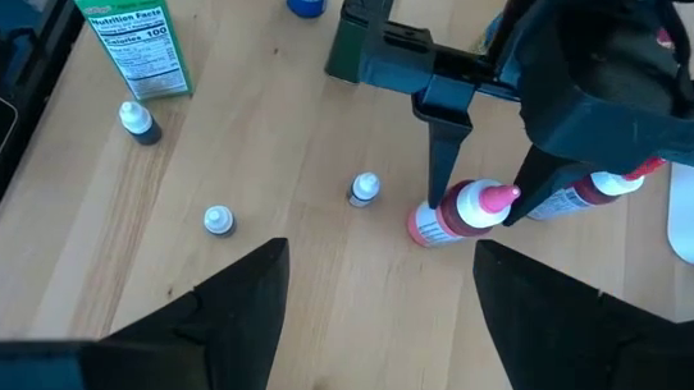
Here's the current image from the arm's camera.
**Question:** Estimate the camera's range to the spot at pixel (x=441, y=232). I need it in centimeters. Format: JSON
**Answer:** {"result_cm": 26.9}

**Question:** Estimate the camera's range to the spot at pixel (x=293, y=178). I need it in centimeters. Format: JSON
**Answer:** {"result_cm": 31.8}

**Question:** Estimate the camera's range to the spot at pixel (x=566, y=4). I need it in centimeters. Format: JSON
**Answer:** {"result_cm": 17.0}

**Question:** Estimate the camera's range to the spot at pixel (x=88, y=303). I need it in centimeters. Format: JSON
**Answer:** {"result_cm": 27.7}

**Question:** Estimate the camera's range to the spot at pixel (x=36, y=264). I need it in centimeters. Format: JSON
**Answer:** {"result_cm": 27.7}

**Question:** Estimate the camera's range to the spot at pixel (x=410, y=368). I need it in centimeters. Format: JSON
**Answer:** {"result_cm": 30.3}

